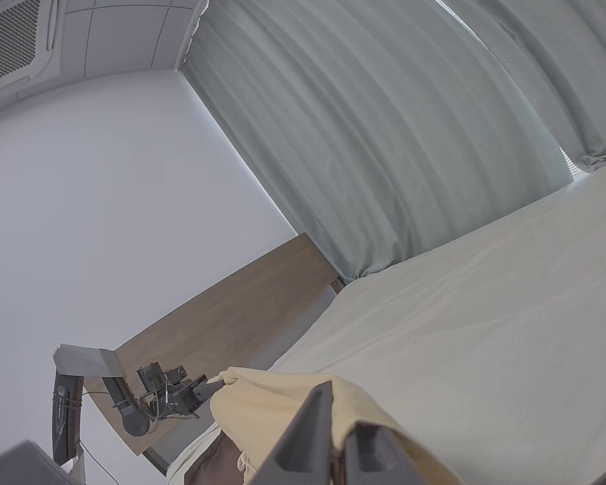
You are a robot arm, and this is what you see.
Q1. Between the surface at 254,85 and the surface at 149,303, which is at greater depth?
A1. the surface at 254,85

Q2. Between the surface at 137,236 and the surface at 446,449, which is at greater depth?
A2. the surface at 137,236

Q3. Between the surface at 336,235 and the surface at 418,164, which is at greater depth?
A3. the surface at 336,235

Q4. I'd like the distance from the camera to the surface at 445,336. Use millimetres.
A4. ~411 mm

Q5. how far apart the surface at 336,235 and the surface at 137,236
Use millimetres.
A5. ~1163 mm

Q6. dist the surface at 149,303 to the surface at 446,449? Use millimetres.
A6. ~1222 mm

